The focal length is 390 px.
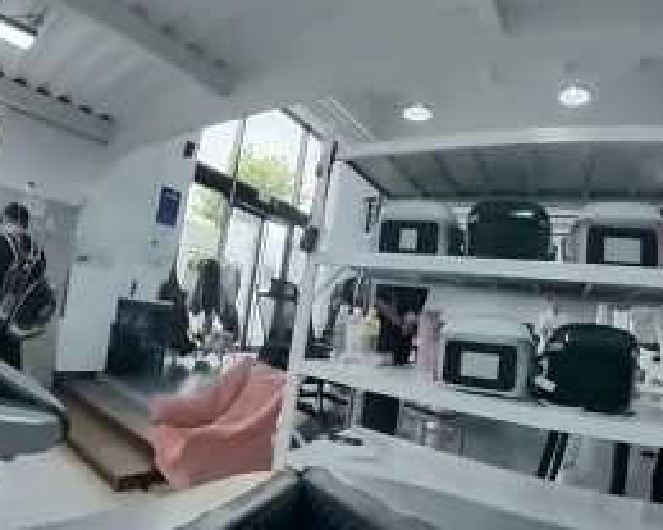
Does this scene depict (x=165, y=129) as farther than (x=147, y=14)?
Yes

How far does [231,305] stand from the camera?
520.2 cm

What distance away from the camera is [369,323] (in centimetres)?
139.9

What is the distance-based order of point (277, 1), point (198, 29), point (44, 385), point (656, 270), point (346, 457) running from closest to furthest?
point (656, 270), point (346, 457), point (277, 1), point (198, 29), point (44, 385)

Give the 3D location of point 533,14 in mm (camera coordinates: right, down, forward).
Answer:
(1009, -1244, 1628)

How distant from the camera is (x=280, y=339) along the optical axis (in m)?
3.061

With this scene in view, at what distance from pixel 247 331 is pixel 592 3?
17.523 ft

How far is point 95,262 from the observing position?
340.7 centimetres

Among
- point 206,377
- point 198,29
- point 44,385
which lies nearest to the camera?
point 198,29

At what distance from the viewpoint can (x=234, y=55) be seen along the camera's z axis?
2.471m

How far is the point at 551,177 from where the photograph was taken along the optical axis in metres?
1.404

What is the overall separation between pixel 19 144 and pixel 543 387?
4.313m

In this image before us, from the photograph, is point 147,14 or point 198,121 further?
point 198,121

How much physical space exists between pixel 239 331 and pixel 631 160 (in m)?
5.053

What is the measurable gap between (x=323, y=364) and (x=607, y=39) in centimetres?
191.2

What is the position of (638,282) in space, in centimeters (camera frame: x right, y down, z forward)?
(82.6, 4.0, 89.3)

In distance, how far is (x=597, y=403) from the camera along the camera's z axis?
972mm

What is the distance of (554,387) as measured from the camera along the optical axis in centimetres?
102.3

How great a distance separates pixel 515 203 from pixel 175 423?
200.0 centimetres

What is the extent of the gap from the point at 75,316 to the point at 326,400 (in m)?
2.531

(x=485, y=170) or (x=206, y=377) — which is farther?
(x=206, y=377)

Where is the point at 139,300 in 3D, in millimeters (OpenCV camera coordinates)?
(-2077, 379, 3866)

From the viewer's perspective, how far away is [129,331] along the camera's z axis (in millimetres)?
3703
